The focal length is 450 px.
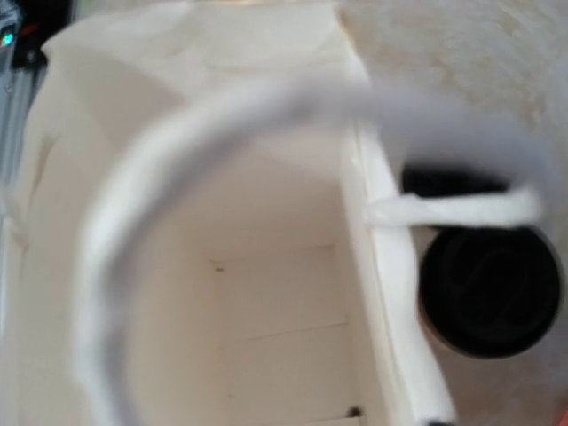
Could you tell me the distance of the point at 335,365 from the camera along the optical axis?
1.150 ft

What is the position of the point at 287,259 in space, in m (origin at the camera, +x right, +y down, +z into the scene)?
(0.006, 0.040, 0.386)

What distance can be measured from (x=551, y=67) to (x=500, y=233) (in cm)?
29.4

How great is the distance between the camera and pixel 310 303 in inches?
14.59

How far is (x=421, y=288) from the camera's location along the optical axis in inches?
10.19

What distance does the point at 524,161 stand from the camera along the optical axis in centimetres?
39.5

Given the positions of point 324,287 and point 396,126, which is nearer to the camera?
point 324,287

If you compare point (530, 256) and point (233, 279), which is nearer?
point (530, 256)

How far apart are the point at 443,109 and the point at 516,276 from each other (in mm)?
229

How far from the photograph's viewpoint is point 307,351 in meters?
0.356

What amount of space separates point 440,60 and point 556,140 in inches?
5.62

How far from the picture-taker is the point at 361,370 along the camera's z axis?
1.130 feet

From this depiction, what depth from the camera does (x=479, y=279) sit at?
24.5 cm

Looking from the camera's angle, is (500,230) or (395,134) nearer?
(500,230)

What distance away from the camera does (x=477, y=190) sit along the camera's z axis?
1.154ft

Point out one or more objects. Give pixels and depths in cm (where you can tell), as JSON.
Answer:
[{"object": "low black cup", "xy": [488, 288], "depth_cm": 24.2}, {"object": "blurred white bag handle", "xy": [266, 106]}]

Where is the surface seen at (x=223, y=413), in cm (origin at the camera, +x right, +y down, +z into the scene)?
(-4.5, 15.9, 34.2)

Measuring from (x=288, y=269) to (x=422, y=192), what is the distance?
129 millimetres
